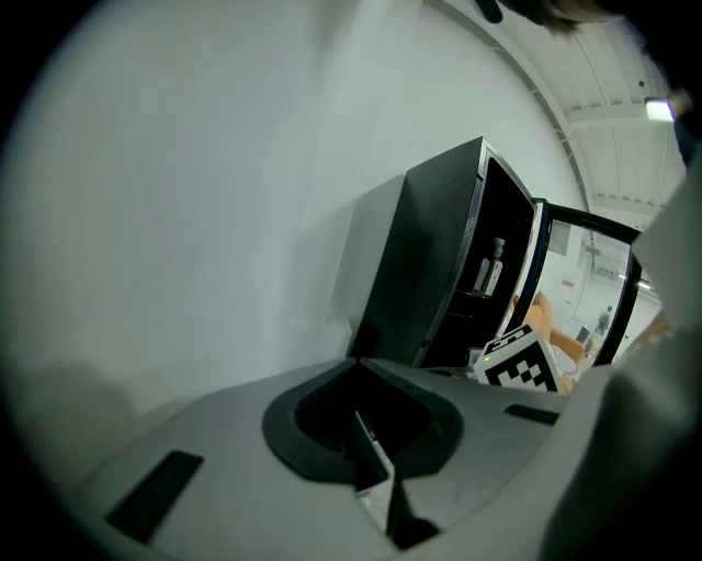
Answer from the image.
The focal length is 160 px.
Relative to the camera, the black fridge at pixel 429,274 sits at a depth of 39.2 centimeters.
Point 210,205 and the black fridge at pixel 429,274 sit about 64.6 centimeters from each other.
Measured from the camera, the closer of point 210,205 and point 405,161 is point 210,205.
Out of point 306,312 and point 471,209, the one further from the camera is point 306,312.
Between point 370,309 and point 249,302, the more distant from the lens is point 370,309.
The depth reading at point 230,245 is 42.7 centimeters.
